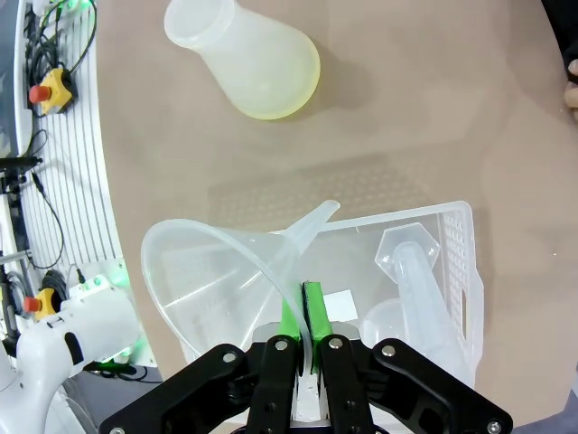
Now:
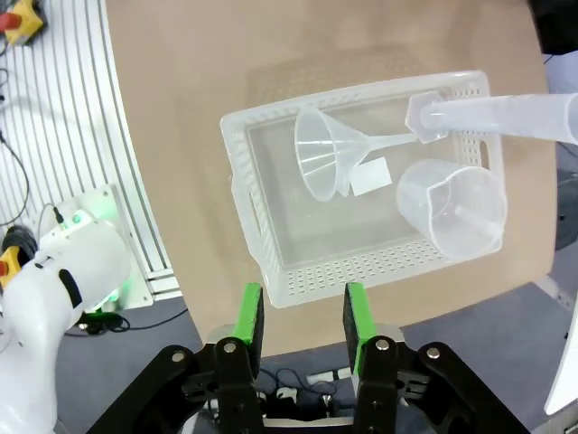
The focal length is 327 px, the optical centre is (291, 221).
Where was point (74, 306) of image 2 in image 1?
[75, 364]
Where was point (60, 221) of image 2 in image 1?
[82, 281]
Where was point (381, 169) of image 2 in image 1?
[347, 302]
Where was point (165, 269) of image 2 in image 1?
hidden
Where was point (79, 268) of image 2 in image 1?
[86, 331]
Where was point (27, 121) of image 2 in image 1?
[63, 184]
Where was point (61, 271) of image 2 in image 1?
[67, 334]
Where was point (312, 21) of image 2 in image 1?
[274, 130]
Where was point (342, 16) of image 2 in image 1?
[309, 122]
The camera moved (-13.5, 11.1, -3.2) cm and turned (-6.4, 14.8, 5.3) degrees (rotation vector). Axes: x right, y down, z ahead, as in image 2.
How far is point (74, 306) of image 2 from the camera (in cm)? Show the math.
In image 1: (75, 364)
Lens distortion: too large to triangulate
Estimated depth ≈ 38.2 cm
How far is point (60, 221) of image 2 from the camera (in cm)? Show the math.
In image 1: (82, 281)
Lens distortion: too large to triangulate
Estimated depth ≈ 48.1 cm
